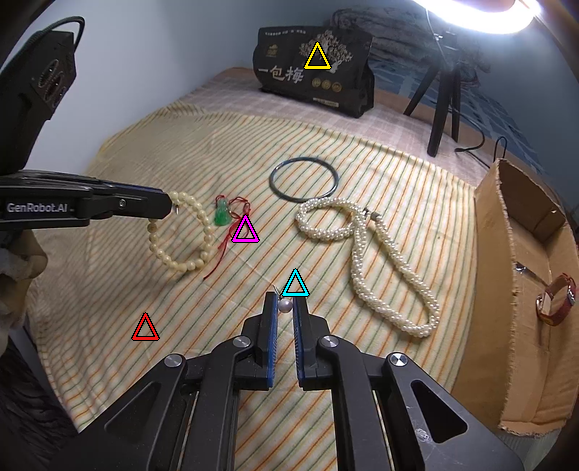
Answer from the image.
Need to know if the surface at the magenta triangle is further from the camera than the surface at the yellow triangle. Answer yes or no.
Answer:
no
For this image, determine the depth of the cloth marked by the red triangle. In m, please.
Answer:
roughly 0.149 m
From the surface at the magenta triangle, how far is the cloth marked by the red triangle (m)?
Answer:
roughly 0.124 m
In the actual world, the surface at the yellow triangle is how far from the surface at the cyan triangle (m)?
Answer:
roughly 0.348 m
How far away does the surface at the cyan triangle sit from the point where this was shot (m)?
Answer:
roughly 0.161 m
